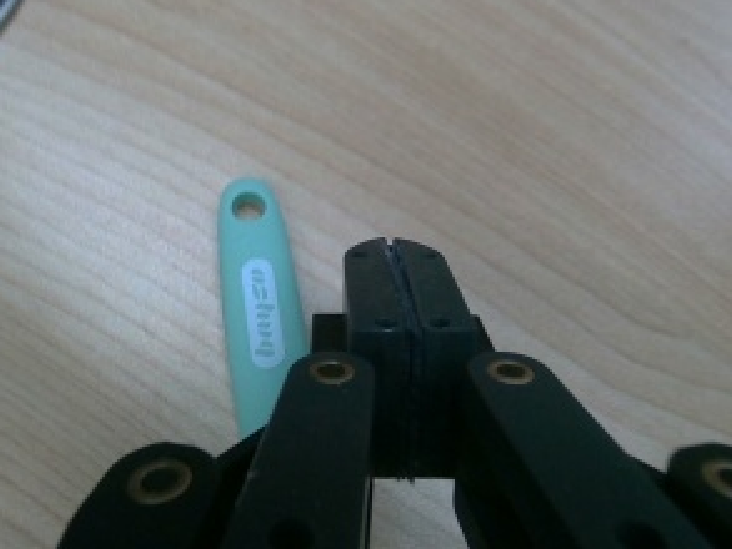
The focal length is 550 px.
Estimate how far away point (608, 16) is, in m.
0.175
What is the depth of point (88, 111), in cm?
14.0
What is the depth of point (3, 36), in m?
0.144
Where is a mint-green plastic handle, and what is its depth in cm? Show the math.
Position in the image: (256, 298)
Endpoints: (223, 309), (297, 299)
Size in the image = √((297 - 223)² + (309 - 299)²) = 75 px
Real size ≈ 1.7 cm
Depth = focal length × real size / size in the image = 550 × 1.7 / 75 = 12.5 cm
